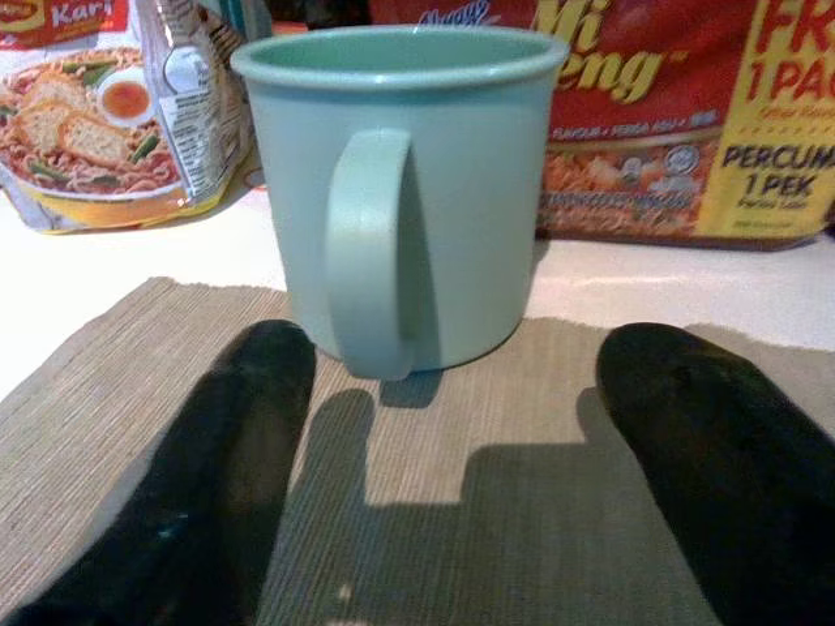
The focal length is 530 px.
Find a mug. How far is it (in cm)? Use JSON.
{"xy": [398, 197], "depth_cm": 9.8}
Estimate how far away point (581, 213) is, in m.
0.20
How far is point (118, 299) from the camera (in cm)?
18.7
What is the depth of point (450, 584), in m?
0.10
